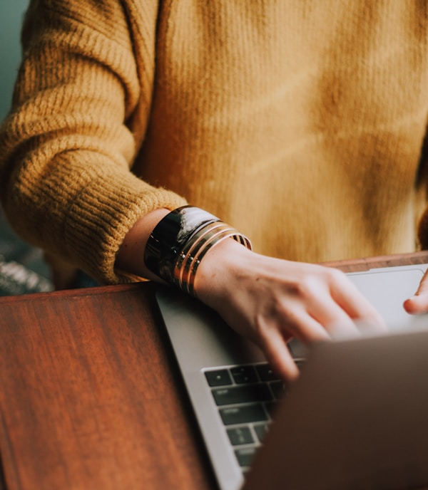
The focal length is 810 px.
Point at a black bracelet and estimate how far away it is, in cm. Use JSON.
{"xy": [173, 238], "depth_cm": 65.7}
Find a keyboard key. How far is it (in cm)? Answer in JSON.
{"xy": [242, 394], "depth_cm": 56.0}
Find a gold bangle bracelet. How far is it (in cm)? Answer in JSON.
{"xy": [200, 251], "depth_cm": 64.9}
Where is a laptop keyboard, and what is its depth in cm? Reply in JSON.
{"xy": [245, 404], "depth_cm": 55.2}
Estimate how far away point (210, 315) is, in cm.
63.0
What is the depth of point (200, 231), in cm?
65.5
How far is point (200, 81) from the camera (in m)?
0.84
